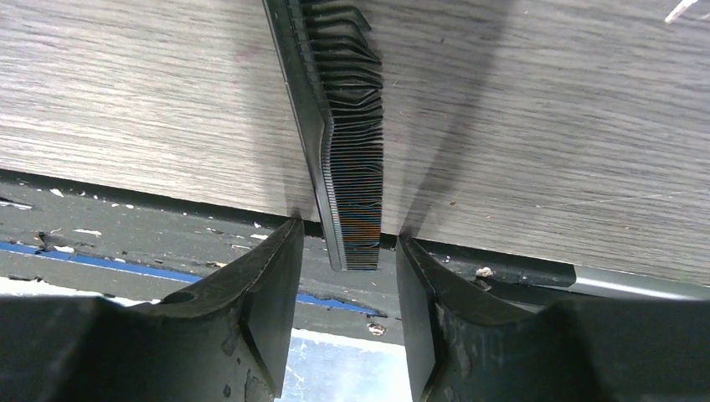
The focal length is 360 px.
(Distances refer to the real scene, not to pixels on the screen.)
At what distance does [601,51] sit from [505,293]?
109 mm

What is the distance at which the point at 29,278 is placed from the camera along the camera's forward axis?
0.221 metres

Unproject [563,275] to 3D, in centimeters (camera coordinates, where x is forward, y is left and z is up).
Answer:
(15.2, -8.7, -3.1)

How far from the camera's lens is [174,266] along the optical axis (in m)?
0.190

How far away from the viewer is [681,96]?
8.5cm

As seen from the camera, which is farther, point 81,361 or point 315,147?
point 315,147

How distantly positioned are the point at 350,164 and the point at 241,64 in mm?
42

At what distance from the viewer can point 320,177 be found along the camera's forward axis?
0.118m

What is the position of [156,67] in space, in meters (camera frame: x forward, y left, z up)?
(0.097, 0.054, 0.036)

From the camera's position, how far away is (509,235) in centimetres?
13.5

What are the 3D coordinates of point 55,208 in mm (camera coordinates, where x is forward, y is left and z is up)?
(160, 135, -3)

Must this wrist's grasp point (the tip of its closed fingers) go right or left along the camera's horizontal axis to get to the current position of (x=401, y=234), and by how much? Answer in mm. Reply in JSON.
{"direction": "right", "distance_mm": 21}

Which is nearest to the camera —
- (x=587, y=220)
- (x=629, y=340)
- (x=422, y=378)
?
(x=629, y=340)

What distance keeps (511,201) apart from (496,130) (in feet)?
0.104

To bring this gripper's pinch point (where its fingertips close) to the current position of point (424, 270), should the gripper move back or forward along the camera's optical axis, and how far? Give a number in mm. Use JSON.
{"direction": "back", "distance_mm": 45}

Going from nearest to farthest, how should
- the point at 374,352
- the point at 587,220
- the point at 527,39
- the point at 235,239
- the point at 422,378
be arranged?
the point at 527,39 < the point at 422,378 < the point at 587,220 < the point at 235,239 < the point at 374,352

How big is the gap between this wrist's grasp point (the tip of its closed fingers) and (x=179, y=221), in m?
0.074

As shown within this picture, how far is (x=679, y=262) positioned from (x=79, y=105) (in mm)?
215

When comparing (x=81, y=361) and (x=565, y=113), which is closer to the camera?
(x=81, y=361)

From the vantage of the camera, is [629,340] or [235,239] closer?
[629,340]

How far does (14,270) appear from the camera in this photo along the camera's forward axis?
0.214m

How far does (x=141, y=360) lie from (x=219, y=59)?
0.243 ft

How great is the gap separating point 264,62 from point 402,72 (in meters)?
0.035

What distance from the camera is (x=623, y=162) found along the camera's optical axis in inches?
4.00

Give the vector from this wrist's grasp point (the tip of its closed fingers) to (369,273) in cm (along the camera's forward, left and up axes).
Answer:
(2.1, -0.9, -1.7)

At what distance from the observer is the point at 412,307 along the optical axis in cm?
12.1

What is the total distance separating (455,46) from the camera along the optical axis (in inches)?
3.25
